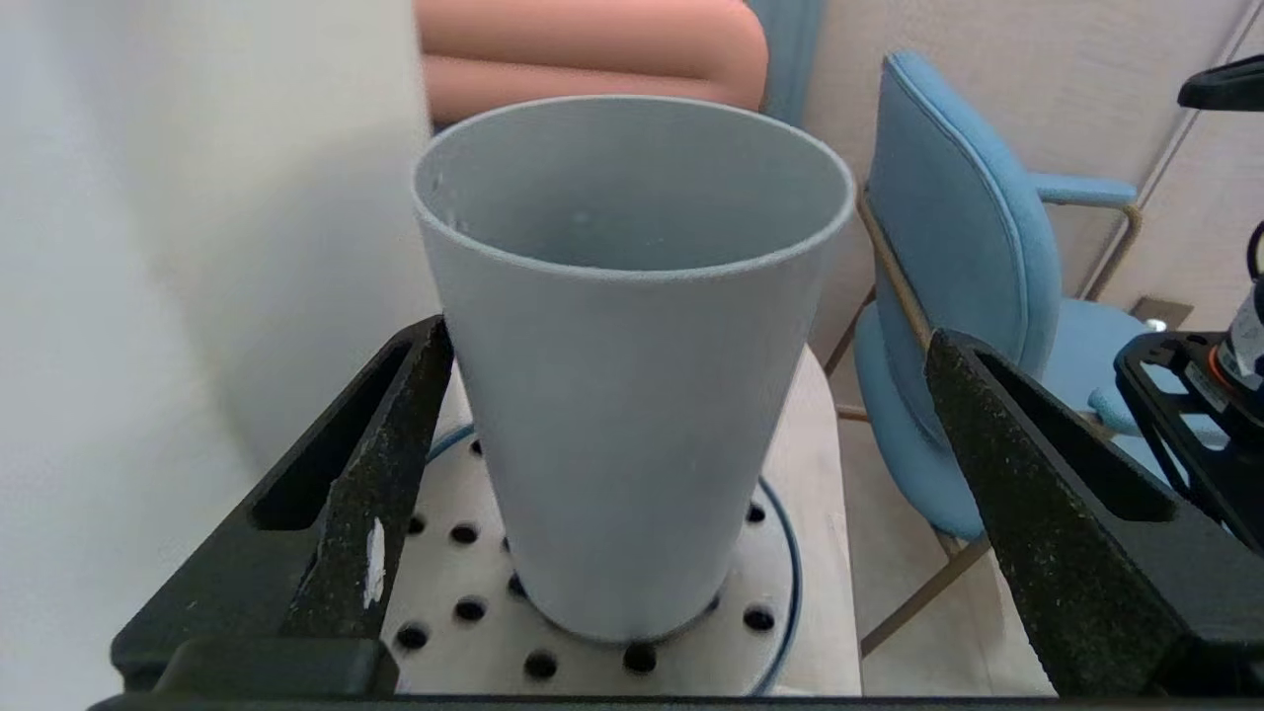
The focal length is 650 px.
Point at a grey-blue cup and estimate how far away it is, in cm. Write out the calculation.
Position in the image: (634, 215)
Edges: (511, 541), (666, 99)
Size in pixels = √((666 − 511)² + (541 − 99)²) = 468 px
Actual size ≈ 10.7 cm
Depth = focal length × actual size ÷ size in pixels = 650 × 10.7 ÷ 468 = 14.9 cm
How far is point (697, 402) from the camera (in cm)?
11.2
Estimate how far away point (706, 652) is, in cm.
17.1
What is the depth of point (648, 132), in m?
0.137
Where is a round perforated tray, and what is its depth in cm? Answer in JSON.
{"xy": [476, 645], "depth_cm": 17.2}
